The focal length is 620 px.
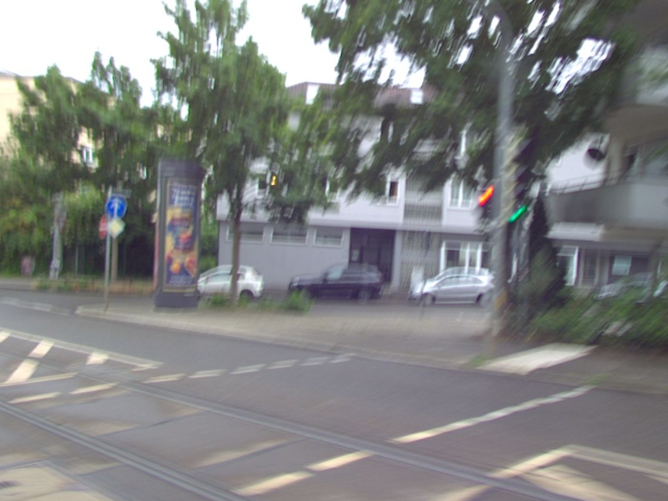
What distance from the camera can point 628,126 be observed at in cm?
1672

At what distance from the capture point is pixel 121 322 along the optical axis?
1740 centimetres

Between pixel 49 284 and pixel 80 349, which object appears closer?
pixel 80 349

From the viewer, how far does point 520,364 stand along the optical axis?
9.97 metres

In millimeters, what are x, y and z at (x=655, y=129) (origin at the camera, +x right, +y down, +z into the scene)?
(8657, -3152, 16170)

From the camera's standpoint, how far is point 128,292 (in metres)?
29.2

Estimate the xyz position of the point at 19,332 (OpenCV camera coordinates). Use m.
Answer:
(-7.39, 1.88, 14.86)

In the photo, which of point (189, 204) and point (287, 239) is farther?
point (287, 239)

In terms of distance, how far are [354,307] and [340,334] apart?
12205 millimetres

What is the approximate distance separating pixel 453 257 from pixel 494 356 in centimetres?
3392

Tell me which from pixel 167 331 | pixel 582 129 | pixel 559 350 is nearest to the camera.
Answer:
pixel 559 350

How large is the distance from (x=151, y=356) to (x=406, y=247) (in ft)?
81.4

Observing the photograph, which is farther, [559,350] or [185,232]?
[185,232]

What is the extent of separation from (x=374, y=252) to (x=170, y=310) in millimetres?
17338

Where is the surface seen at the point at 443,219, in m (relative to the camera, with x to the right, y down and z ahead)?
(6.16, -1.64, 34.07)

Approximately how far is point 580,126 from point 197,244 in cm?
1270

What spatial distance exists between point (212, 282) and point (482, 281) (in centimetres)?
1287

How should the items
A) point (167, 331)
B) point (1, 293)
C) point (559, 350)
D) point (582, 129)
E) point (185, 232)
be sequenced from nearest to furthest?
1. point (559, 350)
2. point (582, 129)
3. point (167, 331)
4. point (185, 232)
5. point (1, 293)

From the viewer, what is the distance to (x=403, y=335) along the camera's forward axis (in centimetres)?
1530

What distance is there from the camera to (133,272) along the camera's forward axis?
1412 inches

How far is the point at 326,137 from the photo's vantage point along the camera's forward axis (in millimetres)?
16551

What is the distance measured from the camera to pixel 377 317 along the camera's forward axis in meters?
22.4

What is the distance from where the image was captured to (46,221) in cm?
3543
